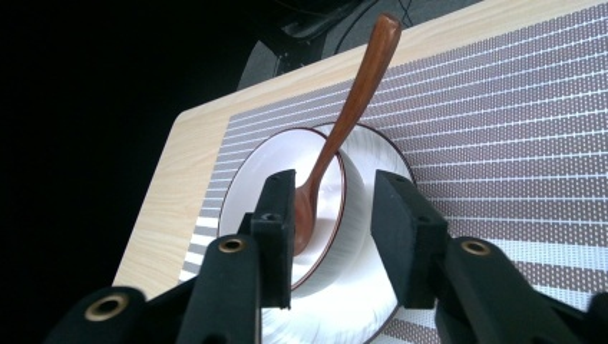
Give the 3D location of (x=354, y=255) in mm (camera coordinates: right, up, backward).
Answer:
(32, -52, -192)

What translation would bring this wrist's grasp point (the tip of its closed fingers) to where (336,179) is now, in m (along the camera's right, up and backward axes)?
(0.015, 0.001, -0.113)

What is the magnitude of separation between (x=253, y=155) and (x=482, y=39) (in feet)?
0.647

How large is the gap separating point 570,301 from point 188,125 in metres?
0.528

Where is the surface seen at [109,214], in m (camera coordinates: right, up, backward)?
(-0.618, -0.136, -0.988)

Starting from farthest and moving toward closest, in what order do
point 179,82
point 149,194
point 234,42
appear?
point 234,42 → point 179,82 → point 149,194

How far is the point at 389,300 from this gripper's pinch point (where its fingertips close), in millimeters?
118

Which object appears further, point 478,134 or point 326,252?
point 478,134

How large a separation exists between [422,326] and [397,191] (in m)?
0.145

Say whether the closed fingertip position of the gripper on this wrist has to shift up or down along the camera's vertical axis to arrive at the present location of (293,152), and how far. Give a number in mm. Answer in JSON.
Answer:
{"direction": "up", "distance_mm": 21}

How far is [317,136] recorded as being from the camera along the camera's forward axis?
20.8 centimetres

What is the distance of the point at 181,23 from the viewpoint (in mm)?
1278

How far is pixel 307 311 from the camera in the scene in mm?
237

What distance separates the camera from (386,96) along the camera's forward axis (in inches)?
10.88

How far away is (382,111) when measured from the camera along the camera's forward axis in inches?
10.77

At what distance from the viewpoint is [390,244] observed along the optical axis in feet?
0.283

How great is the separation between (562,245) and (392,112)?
150 mm

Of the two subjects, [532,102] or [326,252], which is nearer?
[326,252]

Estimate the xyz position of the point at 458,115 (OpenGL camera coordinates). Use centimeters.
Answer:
(11.3, 4.1, -22.6)

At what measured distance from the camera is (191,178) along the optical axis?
1.500 ft

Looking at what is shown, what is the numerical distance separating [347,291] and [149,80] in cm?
118.0

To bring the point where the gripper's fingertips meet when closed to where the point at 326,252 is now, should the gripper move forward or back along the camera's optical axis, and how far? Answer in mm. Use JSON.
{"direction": "forward", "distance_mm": 54}

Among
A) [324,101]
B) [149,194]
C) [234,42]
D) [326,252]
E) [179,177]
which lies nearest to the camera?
[326,252]

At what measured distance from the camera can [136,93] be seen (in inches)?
43.39

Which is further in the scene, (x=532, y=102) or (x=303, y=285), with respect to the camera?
(x=532, y=102)

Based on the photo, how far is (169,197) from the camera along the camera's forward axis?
48.1 centimetres

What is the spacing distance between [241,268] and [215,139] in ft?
1.360
